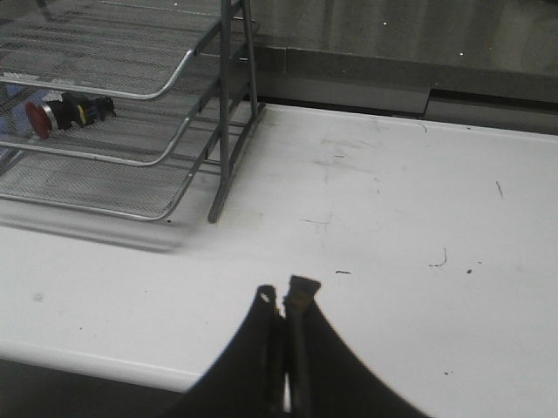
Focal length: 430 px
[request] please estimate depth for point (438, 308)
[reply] 0.403 m
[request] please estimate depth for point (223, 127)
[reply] 0.482 m
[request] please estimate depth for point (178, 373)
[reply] 0.345 m
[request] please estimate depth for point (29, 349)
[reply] 0.355 m
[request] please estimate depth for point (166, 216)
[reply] 0.417 m
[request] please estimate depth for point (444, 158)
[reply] 0.600 m
